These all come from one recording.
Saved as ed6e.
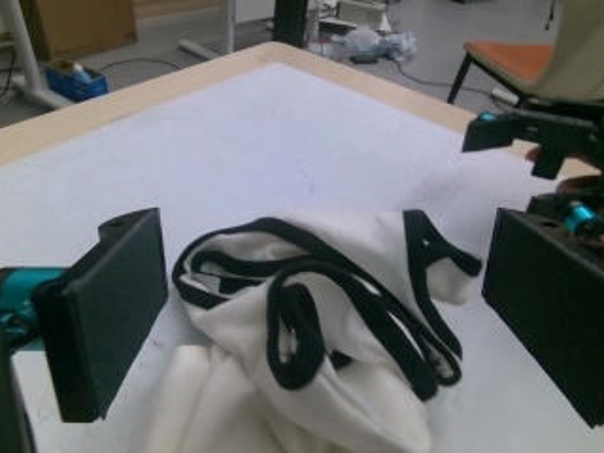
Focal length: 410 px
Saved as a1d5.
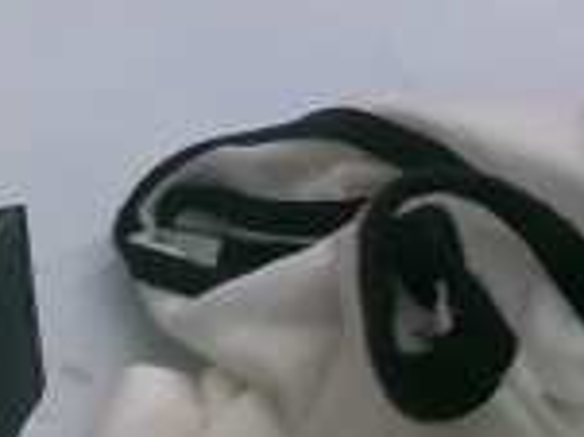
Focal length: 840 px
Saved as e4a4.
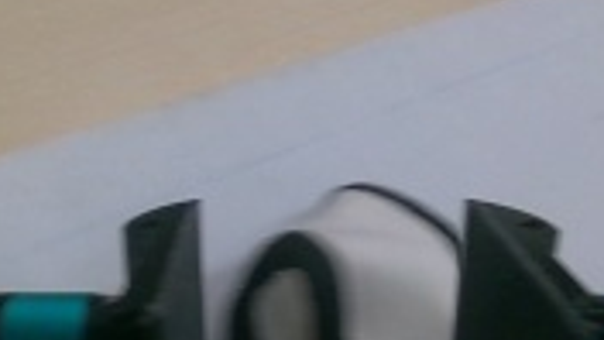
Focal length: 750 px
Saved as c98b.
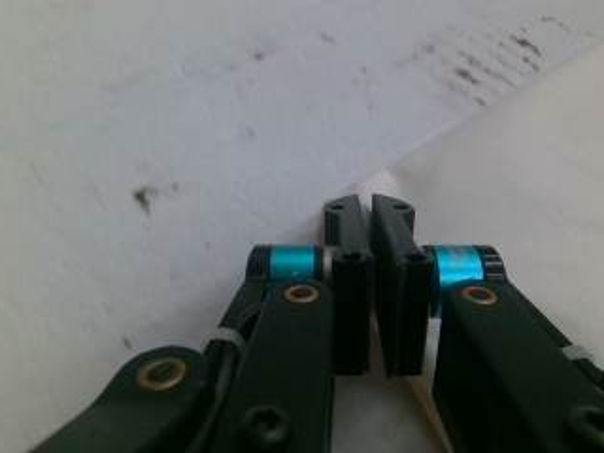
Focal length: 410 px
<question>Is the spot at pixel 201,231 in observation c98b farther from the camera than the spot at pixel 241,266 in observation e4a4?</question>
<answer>No</answer>
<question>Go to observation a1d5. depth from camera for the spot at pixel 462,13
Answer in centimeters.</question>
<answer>38.8 centimetres</answer>
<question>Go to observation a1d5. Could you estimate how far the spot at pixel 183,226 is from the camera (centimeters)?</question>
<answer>22.5 centimetres</answer>
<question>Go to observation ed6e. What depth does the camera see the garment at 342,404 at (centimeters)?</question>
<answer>15.9 centimetres</answer>
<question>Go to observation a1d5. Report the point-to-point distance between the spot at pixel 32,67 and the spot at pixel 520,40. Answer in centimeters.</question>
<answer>21.0 centimetres</answer>
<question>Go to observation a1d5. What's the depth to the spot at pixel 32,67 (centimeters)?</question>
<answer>30.7 centimetres</answer>
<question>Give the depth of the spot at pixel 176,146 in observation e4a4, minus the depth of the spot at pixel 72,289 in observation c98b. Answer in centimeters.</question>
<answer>7.2 centimetres</answer>
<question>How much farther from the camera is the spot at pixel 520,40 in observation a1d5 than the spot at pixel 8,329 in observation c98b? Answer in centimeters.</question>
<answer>27.6 centimetres</answer>
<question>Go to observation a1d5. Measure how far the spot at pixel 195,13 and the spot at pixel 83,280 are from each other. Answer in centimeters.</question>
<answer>15.8 centimetres</answer>
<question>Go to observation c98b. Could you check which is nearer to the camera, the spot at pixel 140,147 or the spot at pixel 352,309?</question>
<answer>The spot at pixel 352,309</answer>
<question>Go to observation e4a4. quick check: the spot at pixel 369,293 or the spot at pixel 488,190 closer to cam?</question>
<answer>The spot at pixel 369,293</answer>
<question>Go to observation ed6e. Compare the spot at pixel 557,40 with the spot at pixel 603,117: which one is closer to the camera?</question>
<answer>The spot at pixel 603,117</answer>
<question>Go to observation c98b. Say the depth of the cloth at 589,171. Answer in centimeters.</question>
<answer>14.9 centimetres</answer>
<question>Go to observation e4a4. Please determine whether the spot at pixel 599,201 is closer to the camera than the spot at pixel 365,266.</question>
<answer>No</answer>
